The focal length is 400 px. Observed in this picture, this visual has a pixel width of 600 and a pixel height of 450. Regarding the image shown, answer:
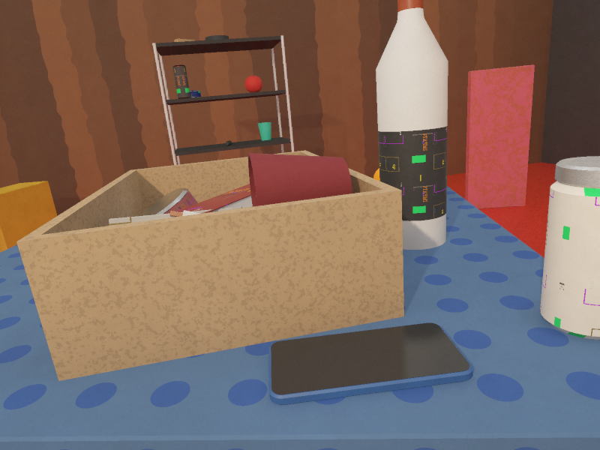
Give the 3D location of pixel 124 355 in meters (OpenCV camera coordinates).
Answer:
(-0.145, 0.108, 0.334)

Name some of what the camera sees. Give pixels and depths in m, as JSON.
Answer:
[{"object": "phone", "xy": [364, 363], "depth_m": 0.302}, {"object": "bottle", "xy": [415, 125], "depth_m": 0.491}]

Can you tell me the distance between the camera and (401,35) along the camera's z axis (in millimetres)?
484

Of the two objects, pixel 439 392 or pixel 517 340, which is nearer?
pixel 439 392

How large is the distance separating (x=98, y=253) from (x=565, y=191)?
35.5cm

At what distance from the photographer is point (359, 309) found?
14.39 inches

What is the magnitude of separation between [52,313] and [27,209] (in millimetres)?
2595

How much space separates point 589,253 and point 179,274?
0.311 meters

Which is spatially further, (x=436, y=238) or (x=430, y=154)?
(x=436, y=238)

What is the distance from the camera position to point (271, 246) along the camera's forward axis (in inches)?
13.15

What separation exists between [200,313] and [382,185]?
19.5cm

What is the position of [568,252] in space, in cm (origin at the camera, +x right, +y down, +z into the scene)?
(20.4, 2.1, 30.8)

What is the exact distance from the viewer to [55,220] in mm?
351

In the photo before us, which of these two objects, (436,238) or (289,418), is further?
(436,238)

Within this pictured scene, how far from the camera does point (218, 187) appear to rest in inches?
27.46

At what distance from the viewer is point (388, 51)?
49.4 cm

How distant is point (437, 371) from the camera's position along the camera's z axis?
28.5cm

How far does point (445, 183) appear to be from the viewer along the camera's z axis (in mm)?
531
